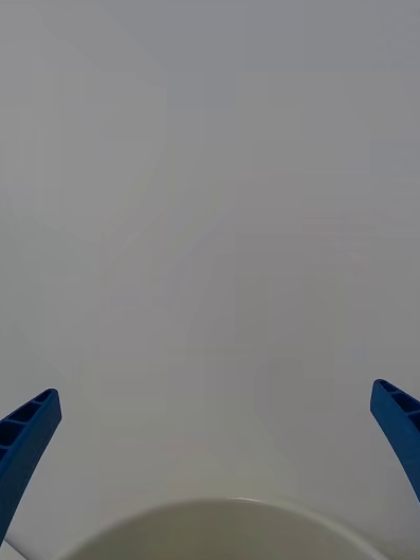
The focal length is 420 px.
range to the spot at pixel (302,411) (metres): 0.239
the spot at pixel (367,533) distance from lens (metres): 0.223
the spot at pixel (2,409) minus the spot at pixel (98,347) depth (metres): 0.133
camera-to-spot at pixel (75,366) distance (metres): 0.374
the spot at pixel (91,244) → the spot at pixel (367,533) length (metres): 0.273
